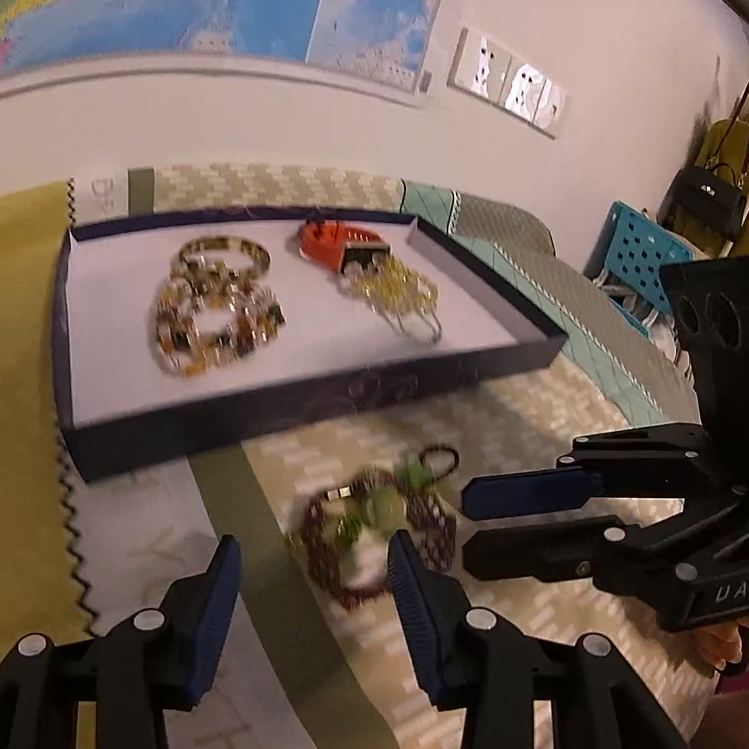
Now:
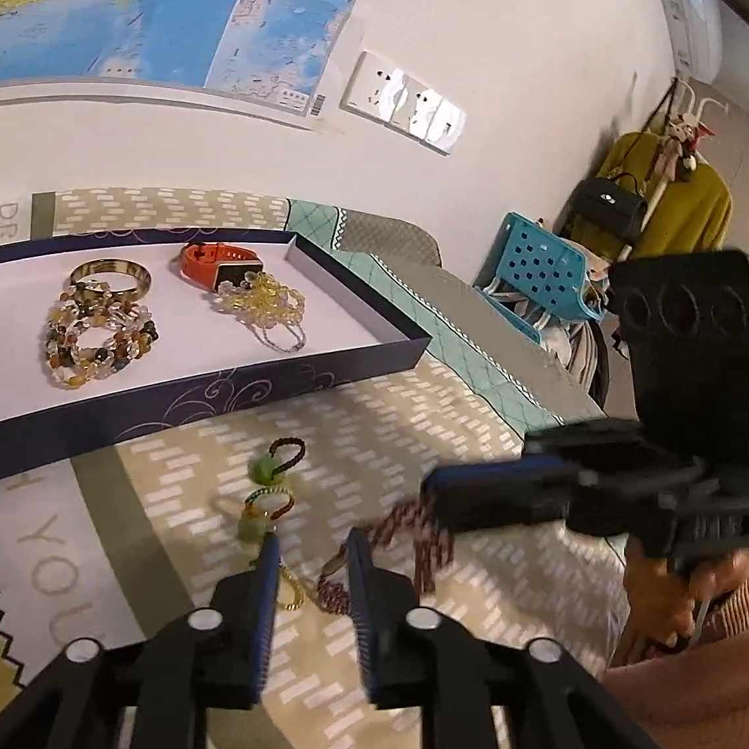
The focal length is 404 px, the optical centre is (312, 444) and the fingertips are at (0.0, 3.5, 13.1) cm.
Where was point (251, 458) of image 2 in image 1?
[396, 464]
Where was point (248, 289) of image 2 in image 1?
[376, 274]
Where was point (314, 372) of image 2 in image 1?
[459, 369]
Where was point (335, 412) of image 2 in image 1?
[478, 414]
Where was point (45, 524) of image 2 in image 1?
[159, 537]
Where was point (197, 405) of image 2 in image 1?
[338, 402]
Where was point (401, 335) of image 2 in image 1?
[537, 331]
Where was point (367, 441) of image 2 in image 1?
[513, 449]
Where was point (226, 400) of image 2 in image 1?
[369, 397]
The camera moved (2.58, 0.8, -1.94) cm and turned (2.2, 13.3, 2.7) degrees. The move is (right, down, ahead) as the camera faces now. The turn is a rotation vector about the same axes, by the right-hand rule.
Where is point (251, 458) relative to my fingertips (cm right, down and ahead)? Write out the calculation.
Match in image 1: (396, 464)
Lens distortion: small
With the camera's turn undone = (396, 464) rotated by (-2.2, -13.3, -2.7) degrees = (302, 477)
Shift in x = 302 - 251 = 51 px
Pixels from centre = 302 - 312 = -10 px
Depth = (focal length * move right - pixels from centre * move ahead) / shift = (404 * 2.58 - (-10) * (-1.94)) / 51 = (1042.32 - 19.4) / 51 = 1022.92 / 51 = 20.1 cm
Right of the camera = (x - centre x) * depth / focal length = (251 - 312) * 20.1 / 404 = -3.0 cm
Down from the camera = (y - centre y) * depth / focal length = (458 - 444) * 20.1 / 404 = 0.7 cm
Offset = (right, down, depth) - fingertips = (-3.0, 0.7, 20.1) - (0.0, 3.5, 13.1) = (-3.0, -2.8, 7.0) cm
Between the fingers? no
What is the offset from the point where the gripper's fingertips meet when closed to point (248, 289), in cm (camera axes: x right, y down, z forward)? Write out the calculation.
Match in image 1: (376, 274)
Lens distortion: too large to triangulate
Depth ≈ 28.1 cm
Right of the camera ≈ -4.7 cm
Down from the camera ≈ -11.4 cm
Offset = (right, down, depth) - fingertips = (-4.7, -11.4, 28.1) - (0.0, 3.5, 13.1) = (-4.7, -14.9, 15.0) cm
Between the fingers? no
